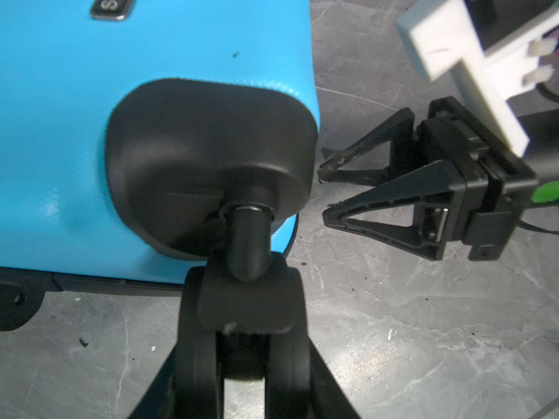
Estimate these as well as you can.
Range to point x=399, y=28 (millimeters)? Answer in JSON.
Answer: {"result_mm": 143}
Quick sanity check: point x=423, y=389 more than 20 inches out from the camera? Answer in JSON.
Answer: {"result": false}
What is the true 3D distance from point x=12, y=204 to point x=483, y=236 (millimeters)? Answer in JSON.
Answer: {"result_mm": 245}
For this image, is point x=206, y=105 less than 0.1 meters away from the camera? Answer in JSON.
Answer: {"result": true}
